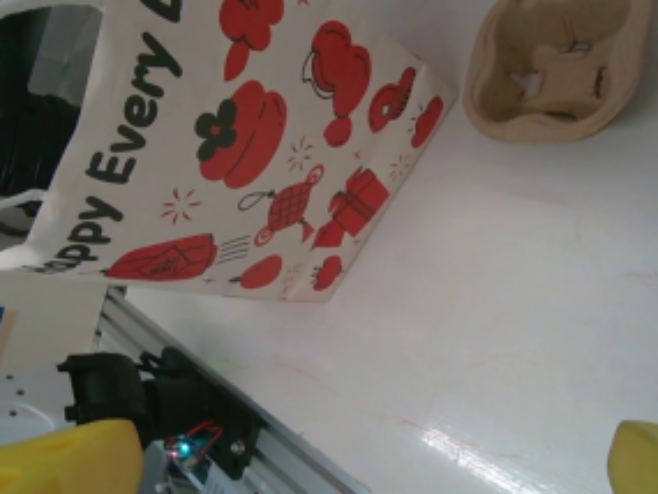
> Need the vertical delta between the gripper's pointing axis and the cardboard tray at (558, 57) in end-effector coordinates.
Up by 6.0 centimeters.
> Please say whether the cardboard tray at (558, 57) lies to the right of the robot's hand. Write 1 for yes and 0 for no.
1
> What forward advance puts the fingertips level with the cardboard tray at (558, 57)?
28.4 centimeters.
